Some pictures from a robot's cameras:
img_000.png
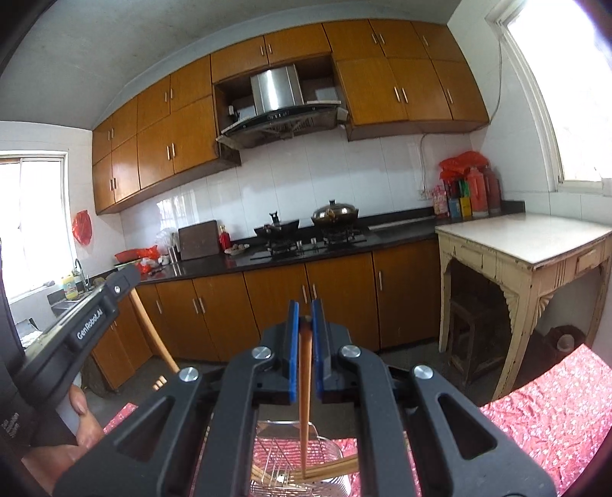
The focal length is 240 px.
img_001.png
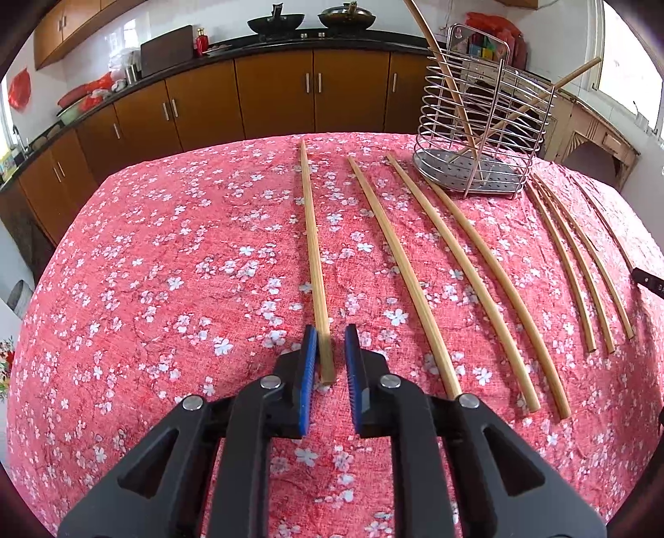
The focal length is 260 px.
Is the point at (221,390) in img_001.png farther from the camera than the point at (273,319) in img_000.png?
no
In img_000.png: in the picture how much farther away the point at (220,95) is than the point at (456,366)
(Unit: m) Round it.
0.4
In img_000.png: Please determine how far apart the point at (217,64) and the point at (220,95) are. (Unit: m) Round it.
0.3
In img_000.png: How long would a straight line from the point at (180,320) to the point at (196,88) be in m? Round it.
1.7
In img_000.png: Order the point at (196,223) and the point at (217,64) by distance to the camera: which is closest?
point at (217,64)
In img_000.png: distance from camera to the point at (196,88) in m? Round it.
1.3
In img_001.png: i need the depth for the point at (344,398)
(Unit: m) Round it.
0.1
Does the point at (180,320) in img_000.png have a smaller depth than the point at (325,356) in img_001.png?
no
